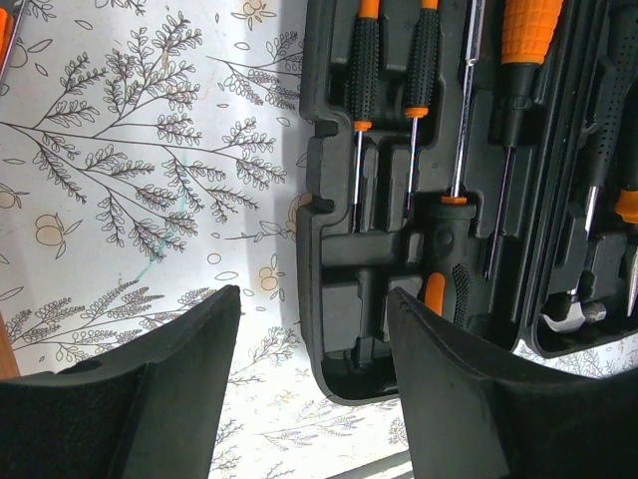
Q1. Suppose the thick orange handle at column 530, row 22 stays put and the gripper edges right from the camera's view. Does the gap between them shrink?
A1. yes

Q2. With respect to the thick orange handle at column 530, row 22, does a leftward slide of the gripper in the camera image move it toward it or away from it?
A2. away from it

